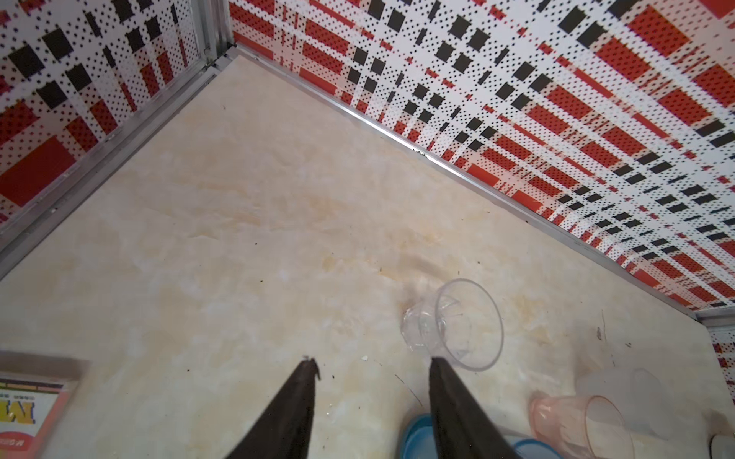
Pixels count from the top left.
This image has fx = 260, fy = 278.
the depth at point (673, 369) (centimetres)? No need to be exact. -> approx. 50 centimeters
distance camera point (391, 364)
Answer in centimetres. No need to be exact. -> approx. 31 centimeters
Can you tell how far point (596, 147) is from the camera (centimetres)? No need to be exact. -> approx. 43 centimeters
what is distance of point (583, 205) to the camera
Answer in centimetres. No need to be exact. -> approx. 53 centimeters
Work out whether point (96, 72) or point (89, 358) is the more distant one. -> point (96, 72)
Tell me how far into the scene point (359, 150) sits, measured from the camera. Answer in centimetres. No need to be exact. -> approx. 42 centimeters
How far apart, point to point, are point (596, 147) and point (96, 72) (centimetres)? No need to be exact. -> approx. 69 centimeters
